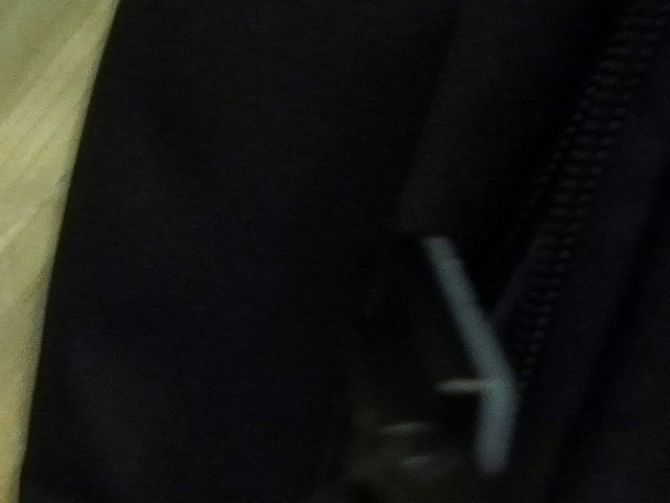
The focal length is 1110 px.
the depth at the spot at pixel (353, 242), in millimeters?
roughly 192mm

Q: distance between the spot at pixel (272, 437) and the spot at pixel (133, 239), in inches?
roughly 1.8in

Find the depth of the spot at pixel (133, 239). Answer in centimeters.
roughly 20.4cm

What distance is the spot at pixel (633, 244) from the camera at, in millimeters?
roughly 156mm

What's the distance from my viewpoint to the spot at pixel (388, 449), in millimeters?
roughly 113mm

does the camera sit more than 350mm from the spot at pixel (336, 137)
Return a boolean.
false

